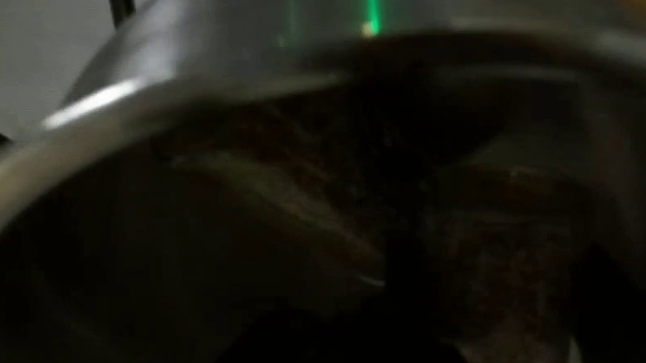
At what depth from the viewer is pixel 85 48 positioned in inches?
9.38

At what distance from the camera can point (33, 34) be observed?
23.8 centimetres

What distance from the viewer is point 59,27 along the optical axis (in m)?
0.236

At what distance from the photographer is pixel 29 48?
0.788ft
